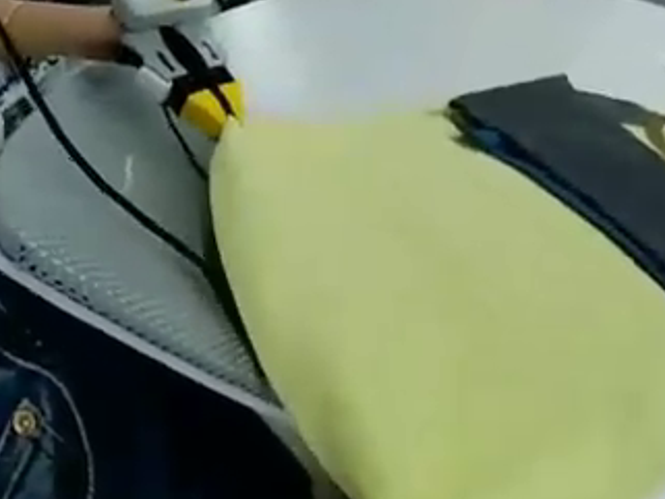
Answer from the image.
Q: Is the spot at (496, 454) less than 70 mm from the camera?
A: no
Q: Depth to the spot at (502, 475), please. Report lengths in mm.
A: 124
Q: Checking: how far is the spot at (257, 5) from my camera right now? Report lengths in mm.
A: 1433
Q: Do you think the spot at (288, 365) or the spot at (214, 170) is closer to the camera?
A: spot at (288, 365)
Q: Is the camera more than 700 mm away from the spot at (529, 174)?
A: no
